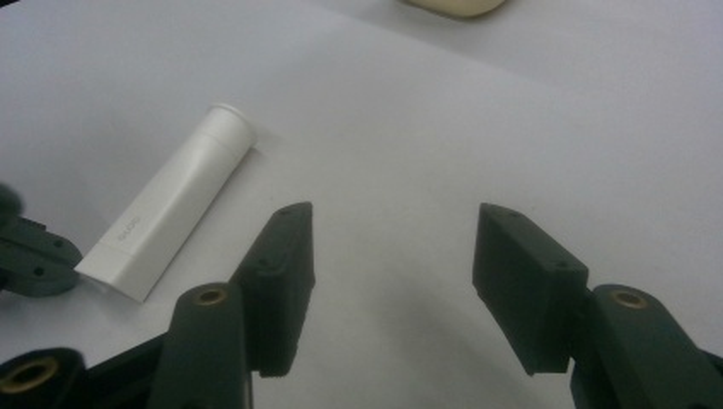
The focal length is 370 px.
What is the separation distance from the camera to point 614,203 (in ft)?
0.49

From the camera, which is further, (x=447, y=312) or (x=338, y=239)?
(x=338, y=239)

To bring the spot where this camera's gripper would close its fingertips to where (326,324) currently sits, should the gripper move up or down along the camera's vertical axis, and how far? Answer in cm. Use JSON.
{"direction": "down", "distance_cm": 3.4}

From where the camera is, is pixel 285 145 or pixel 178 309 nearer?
pixel 178 309

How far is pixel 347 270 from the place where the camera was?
14.4 centimetres

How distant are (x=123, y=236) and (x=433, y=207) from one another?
122 millimetres

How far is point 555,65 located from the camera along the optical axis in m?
0.21

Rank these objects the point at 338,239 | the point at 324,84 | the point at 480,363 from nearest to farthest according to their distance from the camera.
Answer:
the point at 480,363
the point at 338,239
the point at 324,84

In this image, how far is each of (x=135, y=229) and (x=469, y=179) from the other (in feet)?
0.45

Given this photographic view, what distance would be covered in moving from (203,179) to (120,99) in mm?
119

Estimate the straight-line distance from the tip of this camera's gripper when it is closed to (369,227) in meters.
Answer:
0.04

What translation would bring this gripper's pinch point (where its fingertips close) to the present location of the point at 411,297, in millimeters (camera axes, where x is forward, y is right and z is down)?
(23, 10, 25)

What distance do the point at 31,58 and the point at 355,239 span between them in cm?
28.1

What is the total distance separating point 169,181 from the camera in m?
0.15

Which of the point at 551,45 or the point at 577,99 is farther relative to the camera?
the point at 551,45

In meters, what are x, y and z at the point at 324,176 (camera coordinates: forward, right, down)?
(0.173, -0.016, -0.014)

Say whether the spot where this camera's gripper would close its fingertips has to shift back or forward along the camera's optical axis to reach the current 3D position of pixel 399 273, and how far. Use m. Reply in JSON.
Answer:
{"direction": "forward", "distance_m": 0.029}

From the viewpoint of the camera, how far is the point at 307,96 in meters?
0.21

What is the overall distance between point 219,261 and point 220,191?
38 millimetres

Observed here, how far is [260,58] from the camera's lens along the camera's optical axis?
0.778ft

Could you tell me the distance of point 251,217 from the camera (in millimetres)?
163

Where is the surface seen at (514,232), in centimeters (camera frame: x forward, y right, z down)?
(8.3, 3.4, 0.6)

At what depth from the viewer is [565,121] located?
180 mm

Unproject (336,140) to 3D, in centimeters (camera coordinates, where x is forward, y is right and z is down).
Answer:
(18.7, -1.2, -3.3)

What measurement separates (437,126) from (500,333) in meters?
0.10

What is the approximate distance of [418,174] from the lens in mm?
168

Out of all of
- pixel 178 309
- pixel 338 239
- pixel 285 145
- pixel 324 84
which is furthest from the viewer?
pixel 324 84
